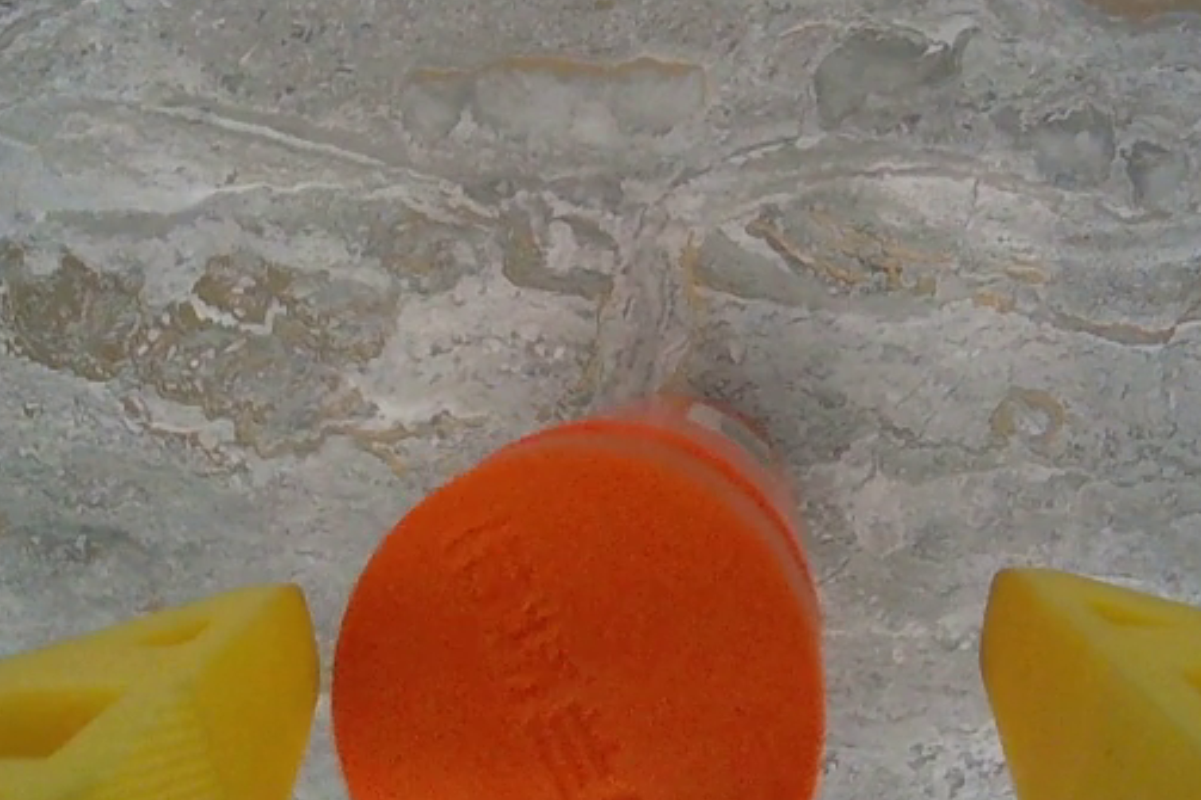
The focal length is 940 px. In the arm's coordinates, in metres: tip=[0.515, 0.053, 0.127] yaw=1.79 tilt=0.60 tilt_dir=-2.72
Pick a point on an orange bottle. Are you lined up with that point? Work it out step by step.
Orange bottle: at (576, 650)
Where the gripper would land if lowered straight down: (648, 621)
Gap right in the image ≈ -0.007 m
Gap up in the image ≈ -0.002 m
Image right, in the arm's axes = (cos(yaw), sin(yaw)) = (cos(1.79), sin(1.79)) = (-0.217, 0.976)
Image up, in the arm's axes = (-sin(yaw), cos(yaw)) = (-0.976, -0.217)
Move = gap right × image right + gap up × image up = -0.007 × (-0.217, 0.976) + (-0.002) × (-0.976, -0.217) = (0.003, -0.006) m
Target = tip + move = (0.515, 0.053) + (0.003, -0.006) = (0.518, 0.047) m
Length of the move = √(0.003² + (-0.006)²) = 0.007 m
Lined up (within 0.02 m)? 0.007 < 0.02, so yes
